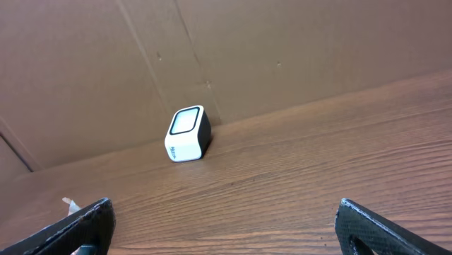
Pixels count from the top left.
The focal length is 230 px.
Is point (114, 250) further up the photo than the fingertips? No.
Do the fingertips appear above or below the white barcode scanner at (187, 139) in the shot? The fingertips appear below the white barcode scanner at (187, 139) in the shot.
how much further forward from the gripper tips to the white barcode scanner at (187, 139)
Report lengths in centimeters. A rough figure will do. Around 38 centimetres forward.
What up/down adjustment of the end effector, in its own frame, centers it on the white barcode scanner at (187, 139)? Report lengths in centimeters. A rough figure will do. Shift 17 centimetres down.
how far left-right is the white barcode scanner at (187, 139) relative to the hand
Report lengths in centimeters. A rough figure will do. My estimate is 8 centimetres to the left.
